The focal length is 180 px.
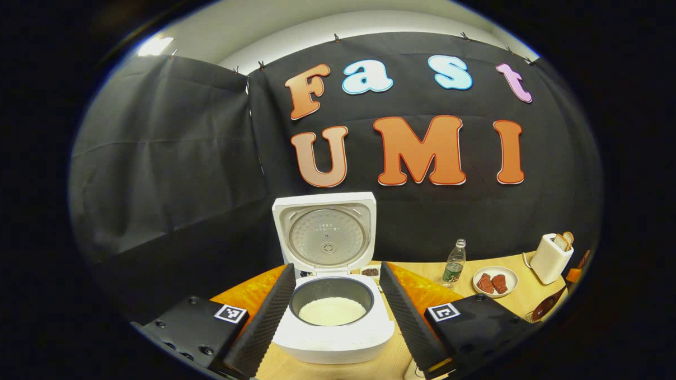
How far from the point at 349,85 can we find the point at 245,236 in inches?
38.99

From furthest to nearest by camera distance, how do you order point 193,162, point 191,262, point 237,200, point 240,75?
1. point 240,75
2. point 237,200
3. point 193,162
4. point 191,262

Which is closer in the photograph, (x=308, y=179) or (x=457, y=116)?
(x=457, y=116)

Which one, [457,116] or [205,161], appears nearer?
[457,116]

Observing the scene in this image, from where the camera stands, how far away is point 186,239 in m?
0.494

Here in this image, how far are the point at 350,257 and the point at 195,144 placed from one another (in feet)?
2.723

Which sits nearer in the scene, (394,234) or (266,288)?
(266,288)

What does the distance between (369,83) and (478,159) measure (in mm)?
586

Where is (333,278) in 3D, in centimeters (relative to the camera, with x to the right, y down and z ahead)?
(-1.2, 28.5, 44.9)

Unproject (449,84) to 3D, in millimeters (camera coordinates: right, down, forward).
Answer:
(458, -496, 506)

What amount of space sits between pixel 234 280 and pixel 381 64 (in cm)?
138.5

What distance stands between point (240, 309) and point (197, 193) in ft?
2.471

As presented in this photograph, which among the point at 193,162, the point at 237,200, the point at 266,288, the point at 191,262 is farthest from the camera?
the point at 237,200

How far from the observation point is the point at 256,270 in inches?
33.36

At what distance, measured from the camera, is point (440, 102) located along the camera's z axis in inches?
21.41

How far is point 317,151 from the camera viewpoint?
0.861 metres

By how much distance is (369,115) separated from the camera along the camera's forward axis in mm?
694

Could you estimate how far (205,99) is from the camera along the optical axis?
654 millimetres

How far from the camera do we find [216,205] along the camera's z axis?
2.188 ft

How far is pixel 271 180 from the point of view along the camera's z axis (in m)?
1.039

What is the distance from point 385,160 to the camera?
27.41 inches

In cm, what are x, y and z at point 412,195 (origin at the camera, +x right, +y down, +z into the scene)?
(30.3, 2.4, 68.1)

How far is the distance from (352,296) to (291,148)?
87.2 cm
